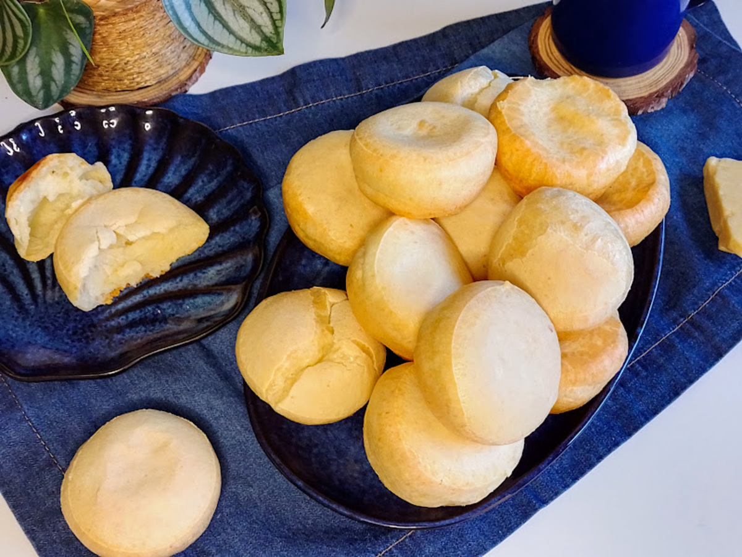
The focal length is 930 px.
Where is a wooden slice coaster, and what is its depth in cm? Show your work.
Location: (624, 88)
Opposite edges: (531, 52), (690, 78)
Span in the image = √((690 - 531)² + (78 - 52)²) = 161 px
Actual span ≈ 10.0 cm
Depth = focal length · actual span / span in the image = 930 · 10.0 / 161 = 57.8 cm
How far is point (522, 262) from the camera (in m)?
0.434
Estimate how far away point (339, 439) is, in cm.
46.7
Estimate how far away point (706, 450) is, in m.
0.520
